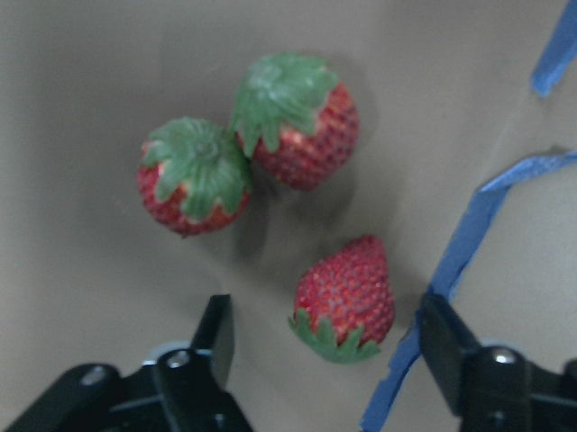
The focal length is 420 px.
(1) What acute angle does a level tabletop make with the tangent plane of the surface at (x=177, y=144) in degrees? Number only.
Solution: 50
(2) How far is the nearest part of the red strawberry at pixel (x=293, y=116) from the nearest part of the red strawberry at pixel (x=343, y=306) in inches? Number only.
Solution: 1.0
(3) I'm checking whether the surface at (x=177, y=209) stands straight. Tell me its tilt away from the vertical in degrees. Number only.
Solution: 77
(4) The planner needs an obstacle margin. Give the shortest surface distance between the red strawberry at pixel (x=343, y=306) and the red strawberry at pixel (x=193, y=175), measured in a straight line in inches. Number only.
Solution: 1.1
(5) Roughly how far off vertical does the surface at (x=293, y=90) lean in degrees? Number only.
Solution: 49
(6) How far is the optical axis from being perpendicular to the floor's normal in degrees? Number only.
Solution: 66
